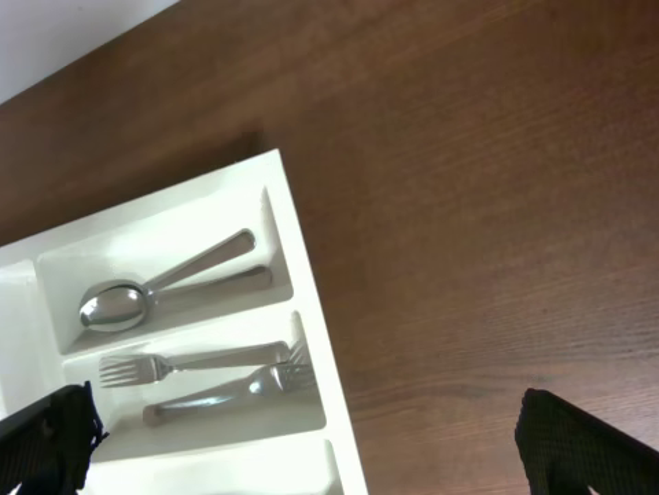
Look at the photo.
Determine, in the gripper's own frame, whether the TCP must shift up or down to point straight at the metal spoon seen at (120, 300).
down
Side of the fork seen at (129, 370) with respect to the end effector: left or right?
left
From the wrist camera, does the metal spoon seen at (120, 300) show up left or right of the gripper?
left
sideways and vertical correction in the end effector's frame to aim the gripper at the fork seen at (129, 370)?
left 0.171 m / down 0.219 m
